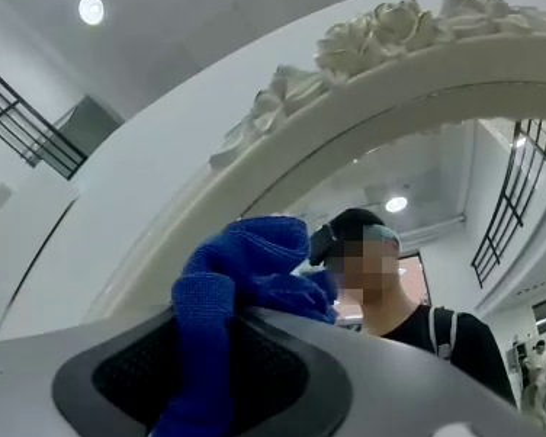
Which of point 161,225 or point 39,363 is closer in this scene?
point 39,363

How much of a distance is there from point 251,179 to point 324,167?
61mm

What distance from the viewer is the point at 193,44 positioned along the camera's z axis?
10.168 ft

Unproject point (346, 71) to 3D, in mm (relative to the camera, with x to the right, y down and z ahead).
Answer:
(59, -104, 145)

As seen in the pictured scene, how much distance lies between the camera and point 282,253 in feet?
0.35

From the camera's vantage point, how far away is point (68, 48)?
2061 millimetres

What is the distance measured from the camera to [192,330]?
3.32 inches

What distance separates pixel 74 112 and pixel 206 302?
446.8cm

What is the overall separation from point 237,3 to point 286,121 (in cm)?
413.4

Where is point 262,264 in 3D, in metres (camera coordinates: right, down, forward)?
(-0.005, 0.022, 0.105)

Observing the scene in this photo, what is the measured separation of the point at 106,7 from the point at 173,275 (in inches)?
180.09

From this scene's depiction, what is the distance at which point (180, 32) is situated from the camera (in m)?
2.82

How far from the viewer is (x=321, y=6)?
9.018ft

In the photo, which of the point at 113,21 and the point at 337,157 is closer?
the point at 337,157

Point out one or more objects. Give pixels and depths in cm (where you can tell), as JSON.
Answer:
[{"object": "cloth", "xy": [237, 280], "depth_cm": 10.0}, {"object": "carved roses", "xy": [395, 41]}]

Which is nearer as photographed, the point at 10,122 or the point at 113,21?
the point at 10,122

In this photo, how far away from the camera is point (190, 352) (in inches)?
3.33

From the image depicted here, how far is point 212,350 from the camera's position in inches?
3.42
